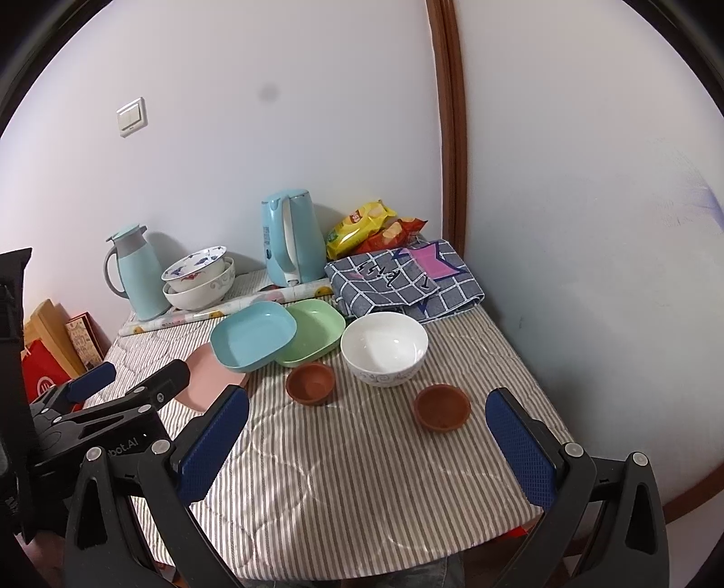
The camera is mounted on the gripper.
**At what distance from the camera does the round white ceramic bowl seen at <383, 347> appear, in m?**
about 0.425 m

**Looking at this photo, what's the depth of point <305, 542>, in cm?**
about 22.0 cm

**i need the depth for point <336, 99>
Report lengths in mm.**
about 523 mm

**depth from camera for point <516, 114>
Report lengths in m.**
about 0.379 m

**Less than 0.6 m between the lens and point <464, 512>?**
yep

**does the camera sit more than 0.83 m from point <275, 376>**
nope

